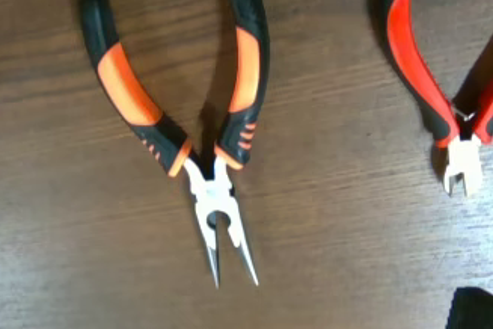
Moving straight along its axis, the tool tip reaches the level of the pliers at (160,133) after 13 centimetres.
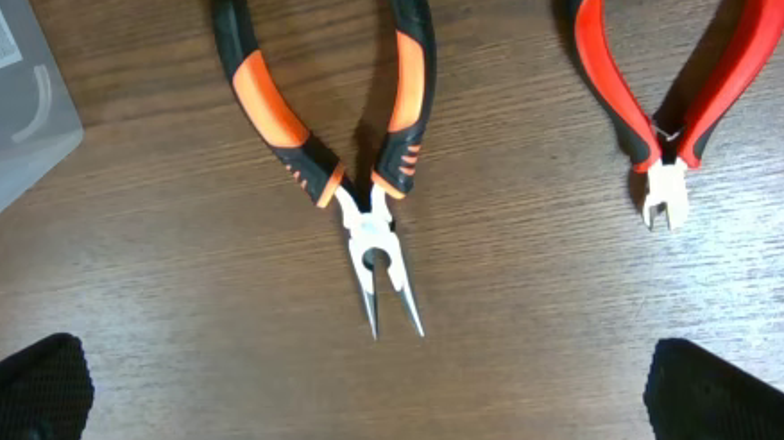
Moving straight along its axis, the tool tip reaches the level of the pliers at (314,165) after 13 centimetres.
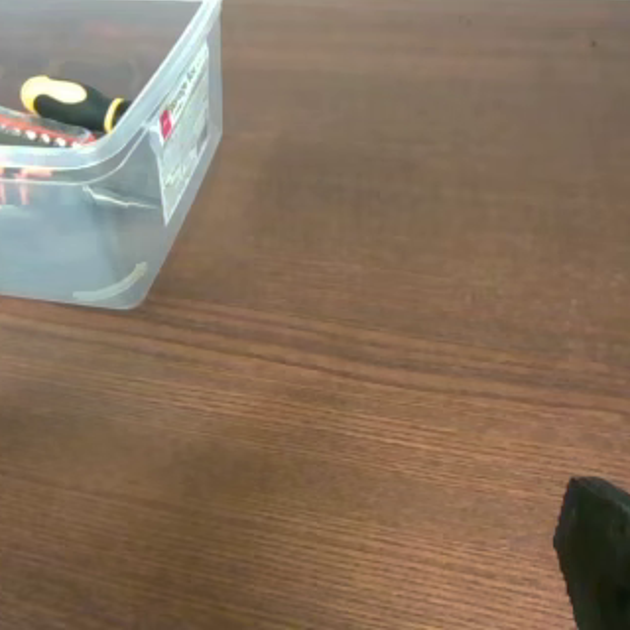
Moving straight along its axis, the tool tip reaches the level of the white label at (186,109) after 24 centimetres.
